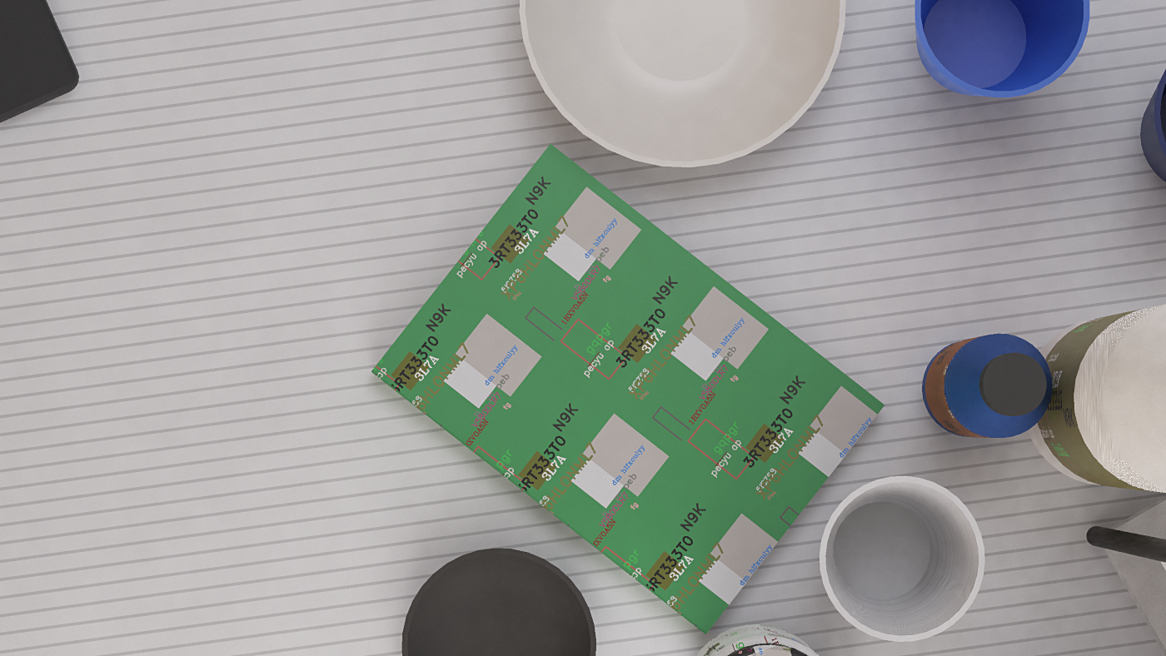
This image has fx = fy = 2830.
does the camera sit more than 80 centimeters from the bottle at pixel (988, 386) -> Yep
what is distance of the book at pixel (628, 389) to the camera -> 147 centimeters
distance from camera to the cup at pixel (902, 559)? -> 148 centimeters
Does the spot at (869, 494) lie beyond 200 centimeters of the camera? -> Nope
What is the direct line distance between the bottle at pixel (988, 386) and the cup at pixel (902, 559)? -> 17 centimeters
